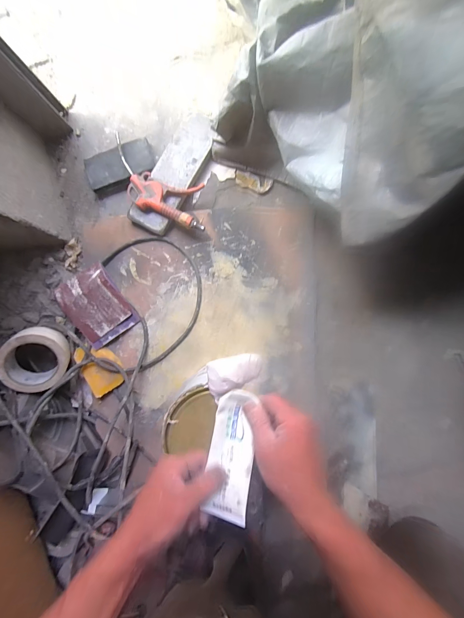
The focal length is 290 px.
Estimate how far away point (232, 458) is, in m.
0.31
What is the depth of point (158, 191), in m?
0.52
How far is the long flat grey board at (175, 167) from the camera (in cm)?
54.3
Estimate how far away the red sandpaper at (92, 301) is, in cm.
54.0
